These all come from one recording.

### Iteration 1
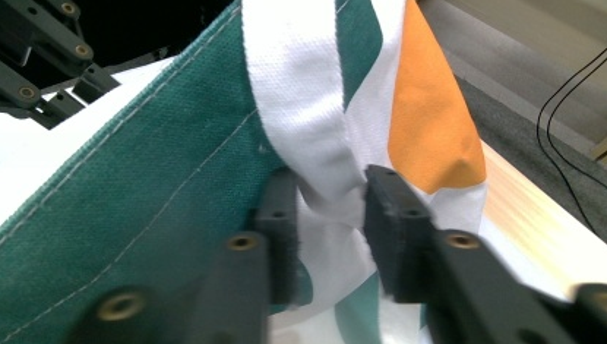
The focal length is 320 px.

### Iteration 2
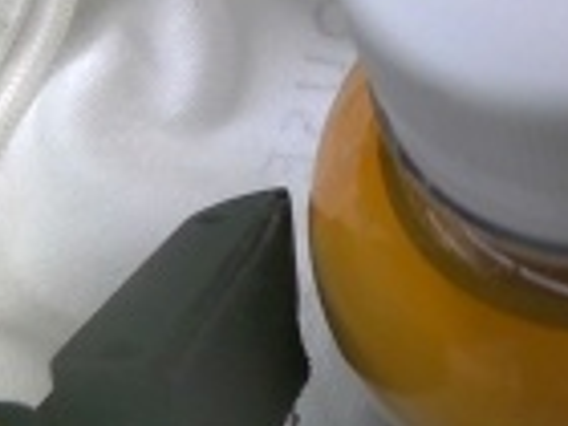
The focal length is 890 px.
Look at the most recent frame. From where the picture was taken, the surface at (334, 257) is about 72 mm away.
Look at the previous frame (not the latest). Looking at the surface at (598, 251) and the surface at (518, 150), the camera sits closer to the surface at (598, 251).
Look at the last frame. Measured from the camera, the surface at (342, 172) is 71 mm away.
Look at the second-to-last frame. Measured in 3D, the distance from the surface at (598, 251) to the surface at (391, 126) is 306 mm.
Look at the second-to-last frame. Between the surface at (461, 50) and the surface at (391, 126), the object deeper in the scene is the surface at (461, 50).
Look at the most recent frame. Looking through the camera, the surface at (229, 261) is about 87 mm away.
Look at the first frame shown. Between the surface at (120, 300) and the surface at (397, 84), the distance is 164 mm.
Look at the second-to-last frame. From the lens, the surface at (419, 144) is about 192 mm away.
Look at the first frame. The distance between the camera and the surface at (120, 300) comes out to 58 mm.
